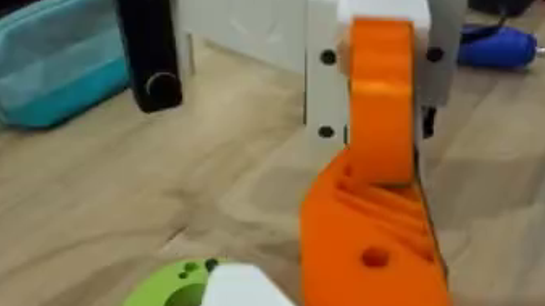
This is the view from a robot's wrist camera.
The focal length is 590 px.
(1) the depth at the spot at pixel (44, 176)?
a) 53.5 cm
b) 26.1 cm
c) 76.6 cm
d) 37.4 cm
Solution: a
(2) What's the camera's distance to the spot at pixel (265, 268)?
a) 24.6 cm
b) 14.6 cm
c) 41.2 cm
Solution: c
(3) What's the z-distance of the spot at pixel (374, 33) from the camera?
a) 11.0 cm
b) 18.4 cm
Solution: b
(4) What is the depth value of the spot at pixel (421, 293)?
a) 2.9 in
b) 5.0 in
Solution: b
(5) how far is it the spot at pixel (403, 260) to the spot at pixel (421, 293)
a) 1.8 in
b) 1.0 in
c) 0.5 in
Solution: c
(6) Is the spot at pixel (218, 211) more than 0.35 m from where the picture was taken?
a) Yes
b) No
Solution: a
